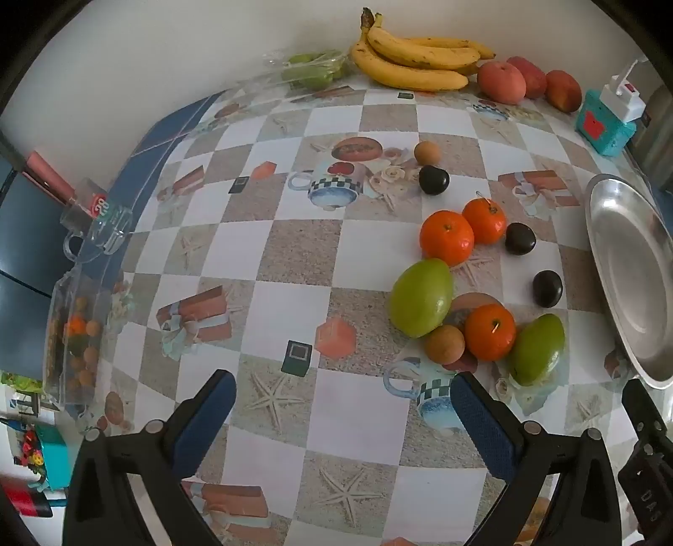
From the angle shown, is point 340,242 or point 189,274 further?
point 189,274

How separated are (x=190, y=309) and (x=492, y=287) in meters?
0.266

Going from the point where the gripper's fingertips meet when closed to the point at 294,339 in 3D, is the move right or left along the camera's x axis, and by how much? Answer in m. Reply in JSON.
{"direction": "left", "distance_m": 0.035}

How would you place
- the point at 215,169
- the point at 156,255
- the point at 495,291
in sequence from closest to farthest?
the point at 495,291, the point at 156,255, the point at 215,169

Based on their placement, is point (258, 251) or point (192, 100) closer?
point (258, 251)

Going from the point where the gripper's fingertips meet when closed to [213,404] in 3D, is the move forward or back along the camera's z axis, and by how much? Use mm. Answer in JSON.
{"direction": "back", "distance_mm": 50}

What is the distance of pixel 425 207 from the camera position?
207 mm

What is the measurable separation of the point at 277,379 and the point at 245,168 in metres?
0.240

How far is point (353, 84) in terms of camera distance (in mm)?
297

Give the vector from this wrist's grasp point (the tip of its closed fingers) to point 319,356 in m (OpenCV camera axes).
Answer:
(-0.015, 0.009, 0.053)

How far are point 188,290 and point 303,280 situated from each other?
0.125m

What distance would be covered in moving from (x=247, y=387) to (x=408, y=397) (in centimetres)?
12.2

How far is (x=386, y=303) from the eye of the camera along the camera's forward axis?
0.187 meters

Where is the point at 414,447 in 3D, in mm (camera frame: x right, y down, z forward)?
(50, 104, 150)

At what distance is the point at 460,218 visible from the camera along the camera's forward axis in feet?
0.534

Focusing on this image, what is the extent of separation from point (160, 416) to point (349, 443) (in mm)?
189

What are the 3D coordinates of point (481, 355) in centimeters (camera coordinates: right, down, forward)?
(9.1, 3.9, 14.6)

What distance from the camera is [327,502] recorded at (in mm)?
145

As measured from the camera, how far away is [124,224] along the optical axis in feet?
0.963

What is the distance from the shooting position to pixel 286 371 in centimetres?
18.5

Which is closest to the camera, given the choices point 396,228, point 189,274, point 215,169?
point 396,228

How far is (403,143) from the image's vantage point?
23.3 cm

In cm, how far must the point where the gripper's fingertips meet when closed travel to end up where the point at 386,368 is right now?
5.4

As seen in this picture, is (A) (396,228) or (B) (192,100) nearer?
(A) (396,228)

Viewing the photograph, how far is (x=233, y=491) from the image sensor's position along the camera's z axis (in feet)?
0.508

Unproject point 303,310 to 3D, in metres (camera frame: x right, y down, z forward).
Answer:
(-0.029, 0.011, 0.197)

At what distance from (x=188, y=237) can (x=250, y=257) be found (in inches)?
3.93
